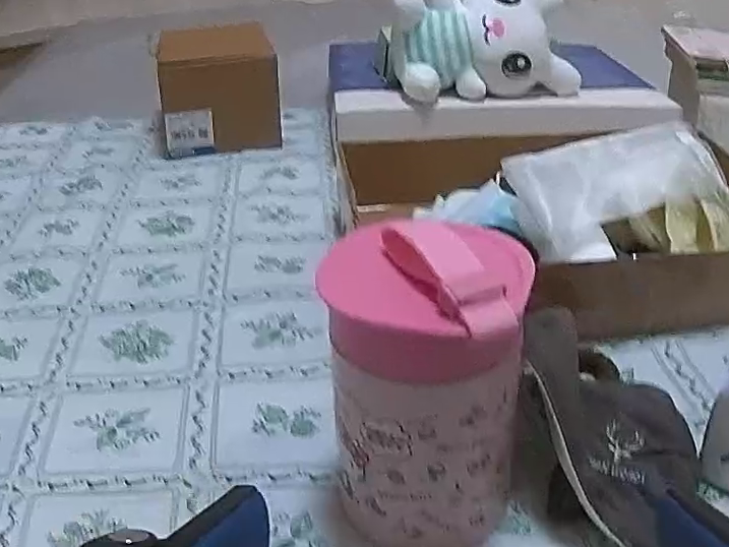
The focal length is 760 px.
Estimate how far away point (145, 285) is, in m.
0.516
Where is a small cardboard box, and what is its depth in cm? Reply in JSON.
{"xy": [216, 76], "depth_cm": 68.3}
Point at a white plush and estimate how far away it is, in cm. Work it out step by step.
Position in the image: (481, 44)
Edge pixels: (390, 45), (548, 36)
Apparent size = √((548 - 390)² + (45 - 36)²) = 158 px
Real size ≈ 15.4 cm
Distance = focal length · real size / apparent size = 760 · 15.4 / 158 = 74.1 cm
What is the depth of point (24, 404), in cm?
40.0
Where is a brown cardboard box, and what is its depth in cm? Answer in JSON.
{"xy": [656, 292], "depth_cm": 47.7}
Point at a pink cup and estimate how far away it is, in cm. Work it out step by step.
Position in the image: (424, 301)
Edge pixels: (333, 377), (515, 398)
Apparent size = √((515 - 333)² + (398 - 377)²) = 183 px
Real size ≈ 7.6 cm
Distance = focal length · real size / apparent size = 760 · 7.6 / 183 = 31.6 cm
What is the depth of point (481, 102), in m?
0.711
